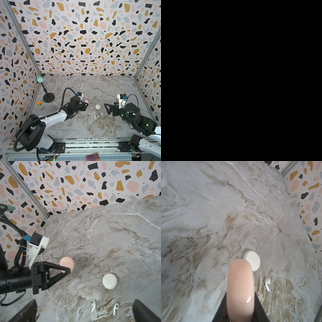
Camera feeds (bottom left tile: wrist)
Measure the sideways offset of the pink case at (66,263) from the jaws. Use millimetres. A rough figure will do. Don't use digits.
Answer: Fifty-four millimetres to the left
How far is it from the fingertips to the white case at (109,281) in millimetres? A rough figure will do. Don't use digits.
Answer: Two hundred fifty-five millimetres
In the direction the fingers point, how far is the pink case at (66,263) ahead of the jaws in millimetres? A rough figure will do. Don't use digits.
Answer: One hundred ninety-nine millimetres
